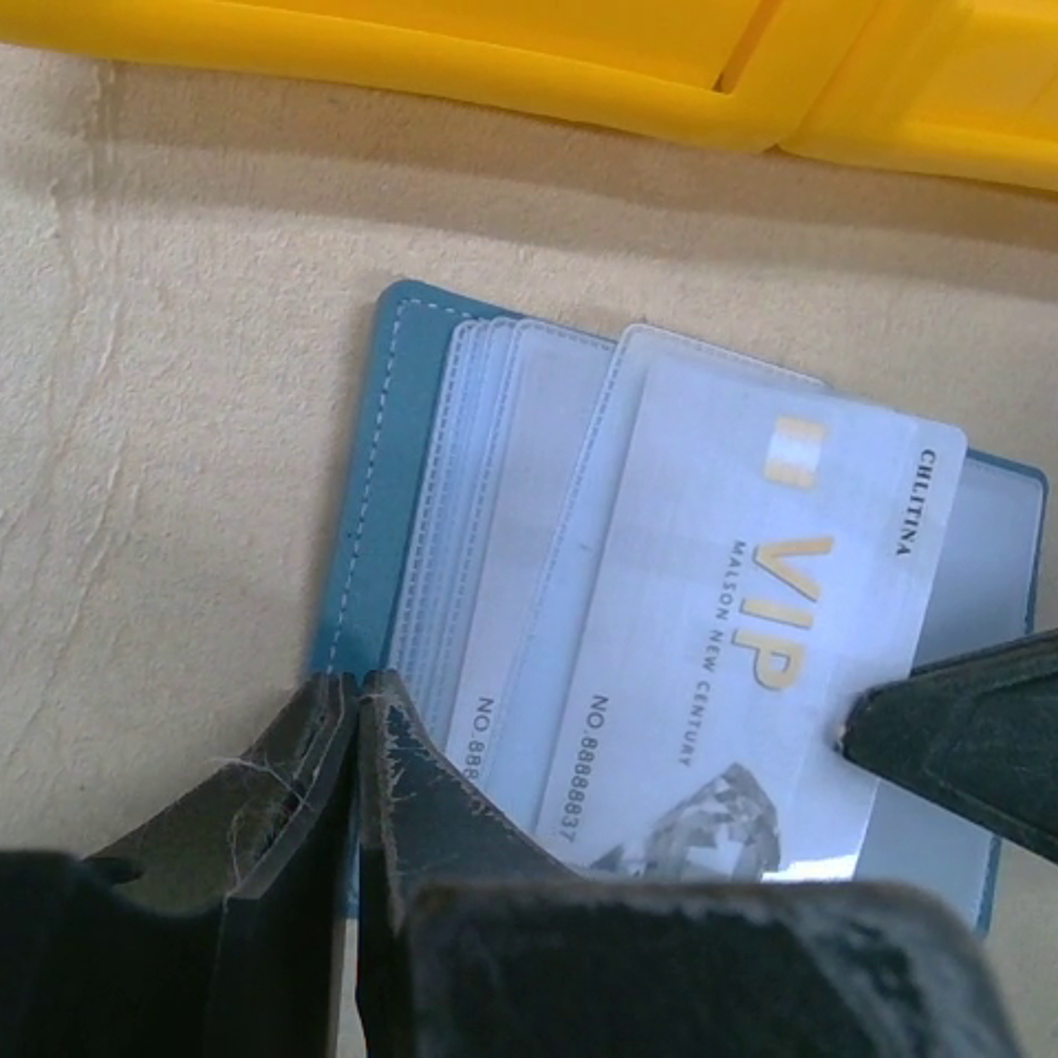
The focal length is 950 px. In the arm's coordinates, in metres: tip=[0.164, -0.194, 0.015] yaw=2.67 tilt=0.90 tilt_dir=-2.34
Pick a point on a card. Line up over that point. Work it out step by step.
Card: pixel (776, 530)
Going straight down, the gripper lands at: (339, 690)
Error right in the image ≈ 0.077 m
Error up in the image ≈ 0.027 m
Image right, in the arm's axes = (cos(yaw), sin(yaw)) = (cos(2.67), sin(2.67)) = (-0.891, 0.454)
Image up, in the arm's axes = (-sin(yaw), cos(yaw)) = (-0.454, -0.891)
Move = error right × image right + error up × image up = 0.077 × (-0.891, 0.454) + 0.027 × (-0.454, -0.891) = (-0.081, 0.011) m
New position = tip + move = (0.164, -0.194) + (-0.081, 0.011) = (0.083, -0.183) m
Length of the move = √((-0.081)² + 0.011²) = 0.082 m
Already lined up (within 0.02 m)? 0.082 ≥ 0.02, so no
